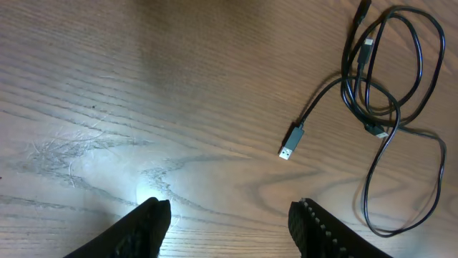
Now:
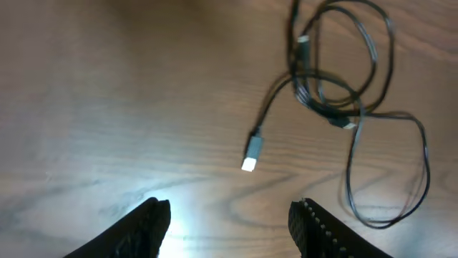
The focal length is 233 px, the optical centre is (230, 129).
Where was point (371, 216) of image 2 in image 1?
[377, 224]
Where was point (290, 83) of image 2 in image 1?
[340, 82]
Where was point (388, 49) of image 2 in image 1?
[435, 67]
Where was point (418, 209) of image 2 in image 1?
[420, 225]
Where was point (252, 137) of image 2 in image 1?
[294, 128]
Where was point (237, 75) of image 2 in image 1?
[295, 65]
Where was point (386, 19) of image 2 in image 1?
[442, 37]
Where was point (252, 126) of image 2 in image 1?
[297, 117]
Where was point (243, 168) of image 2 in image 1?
[280, 156]
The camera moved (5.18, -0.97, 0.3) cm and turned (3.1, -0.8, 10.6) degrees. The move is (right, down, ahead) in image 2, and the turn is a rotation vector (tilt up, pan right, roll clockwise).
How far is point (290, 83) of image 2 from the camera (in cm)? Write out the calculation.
Match in image 1: (340, 82)
Lens distortion: small
Corrected for the turn = (340, 82) rotated by (-3.1, 0.8, -10.6) degrees = (333, 75)
Shift in x = 333 - 290 = 43 px
Pixels from centre = 333 - 230 = 103 px
Depth = (focal length × move right - pixels from centre × move ahead) / shift = (233 × 5.18 - 103 × 0.3) / 43 = (1206.94 - 30.9) / 43 = 1176.04 / 43 = 27.3 cm
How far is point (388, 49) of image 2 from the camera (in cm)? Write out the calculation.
Match in image 1: (435, 67)
Lens distortion: small
Corrected for the turn = (435, 67) rotated by (-3.1, 0.8, -10.6) degrees = (423, 43)
Shift in x = 423 - 388 = 35 px
Pixels from centre = 423 - 230 = 193 px
Depth = (focal length × move right - pixels from centre × move ahead) / shift = (233 × 5.18 - 193 × 0.3) / 35 = (1206.94 - 57.9) / 35 = 1149.04 / 35 = 32.8 cm
